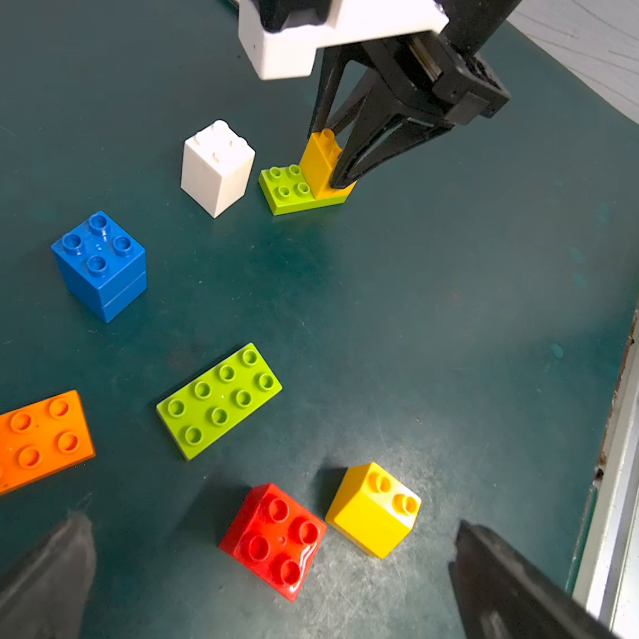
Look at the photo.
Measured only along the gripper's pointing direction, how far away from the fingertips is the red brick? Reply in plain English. Roughly 0.042 m ahead of the tips.
